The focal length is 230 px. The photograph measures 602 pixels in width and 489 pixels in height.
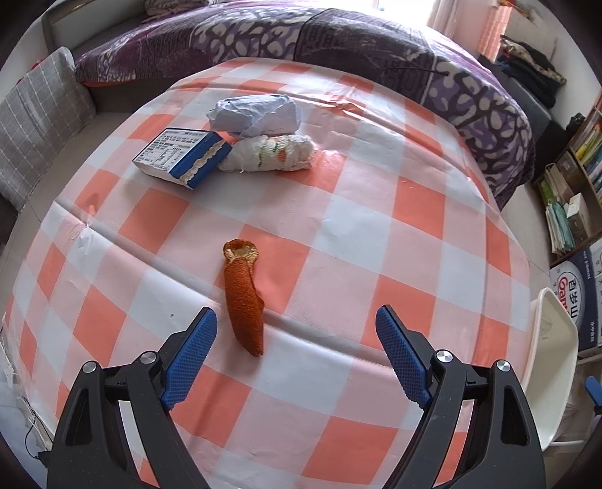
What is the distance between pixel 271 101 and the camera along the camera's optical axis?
0.19 m

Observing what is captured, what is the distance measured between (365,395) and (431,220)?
0.538 ft

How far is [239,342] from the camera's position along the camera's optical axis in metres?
0.14

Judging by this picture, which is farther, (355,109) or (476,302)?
(355,109)

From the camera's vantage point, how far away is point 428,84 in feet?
0.95

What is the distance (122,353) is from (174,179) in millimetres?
148

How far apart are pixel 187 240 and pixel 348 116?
0.22 meters

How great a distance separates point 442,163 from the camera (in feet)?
0.71

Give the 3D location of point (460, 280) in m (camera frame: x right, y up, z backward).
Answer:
(0.148, -0.028, -0.170)

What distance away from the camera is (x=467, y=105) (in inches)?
10.94

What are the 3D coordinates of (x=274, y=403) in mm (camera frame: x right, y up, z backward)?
(-14, -101, -128)

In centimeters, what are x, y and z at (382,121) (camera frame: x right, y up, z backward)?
(10.4, 15.5, -23.8)

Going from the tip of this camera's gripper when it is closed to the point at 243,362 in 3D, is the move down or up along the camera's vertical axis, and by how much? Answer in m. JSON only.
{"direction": "down", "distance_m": 0.041}

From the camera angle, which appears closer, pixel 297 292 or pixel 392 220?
pixel 297 292

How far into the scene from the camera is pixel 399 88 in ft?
1.05

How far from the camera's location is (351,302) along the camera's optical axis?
16.0 cm

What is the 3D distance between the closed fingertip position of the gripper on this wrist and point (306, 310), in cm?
2.7

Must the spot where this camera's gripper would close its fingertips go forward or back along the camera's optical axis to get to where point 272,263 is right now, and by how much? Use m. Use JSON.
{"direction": "forward", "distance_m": 0.038}

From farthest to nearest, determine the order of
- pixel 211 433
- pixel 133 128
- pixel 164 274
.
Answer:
pixel 133 128 → pixel 164 274 → pixel 211 433

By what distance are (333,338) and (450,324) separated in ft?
0.34

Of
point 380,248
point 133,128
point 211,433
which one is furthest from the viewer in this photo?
point 133,128

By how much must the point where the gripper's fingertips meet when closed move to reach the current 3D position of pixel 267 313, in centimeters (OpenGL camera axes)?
(-2.0, -0.9, -2.3)

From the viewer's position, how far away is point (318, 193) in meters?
0.20

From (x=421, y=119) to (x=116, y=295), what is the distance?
430mm

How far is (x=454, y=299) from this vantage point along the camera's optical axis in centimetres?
16.4

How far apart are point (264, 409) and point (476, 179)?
1.232 feet
